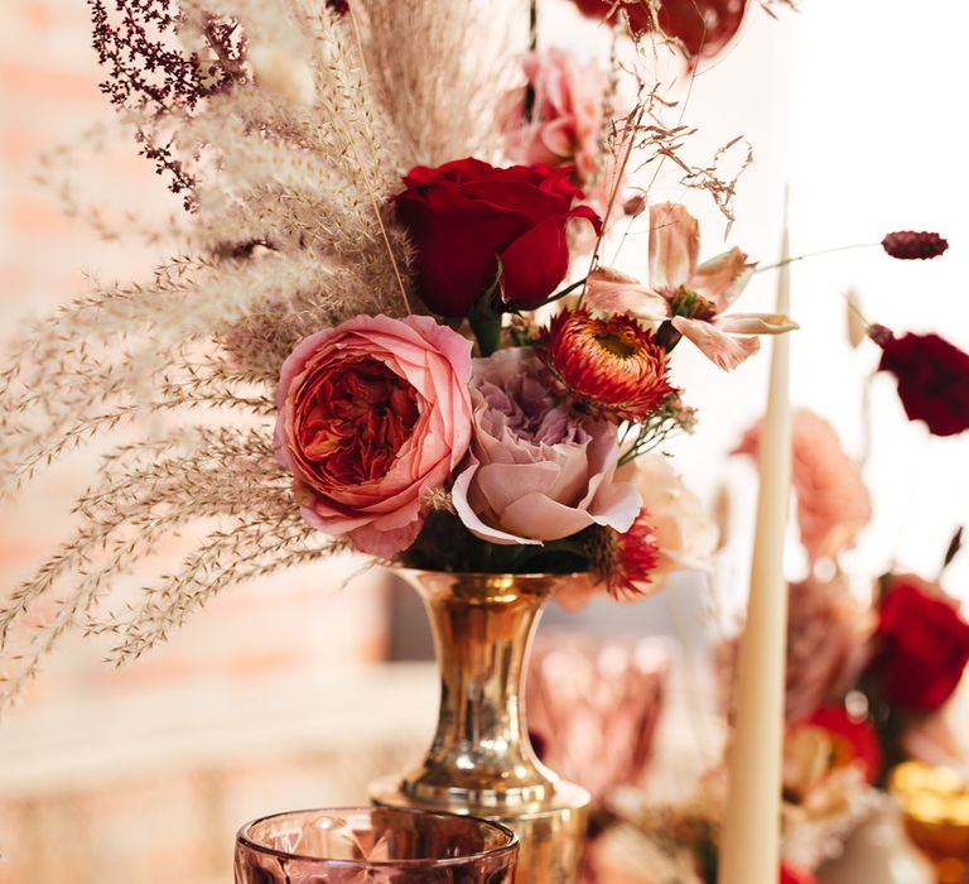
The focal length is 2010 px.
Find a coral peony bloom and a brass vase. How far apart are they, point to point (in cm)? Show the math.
Coral peony bloom: at (372, 424), depth ≈ 67.2 cm
Brass vase: at (492, 722), depth ≈ 74.9 cm
Offset across the image ≈ 11.8 cm
Depth offset = 74.9 − 67.2 = 7.7 cm
Distance = √(offset across the image² + depth offset²) = √(11.8² + 7.7²) = 14.1 cm
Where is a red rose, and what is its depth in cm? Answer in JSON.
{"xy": [490, 230], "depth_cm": 69.1}
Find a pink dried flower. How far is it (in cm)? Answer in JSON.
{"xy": [690, 293], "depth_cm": 70.6}
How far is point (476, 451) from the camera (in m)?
0.686
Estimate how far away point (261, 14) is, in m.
0.641
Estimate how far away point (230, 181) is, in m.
0.654
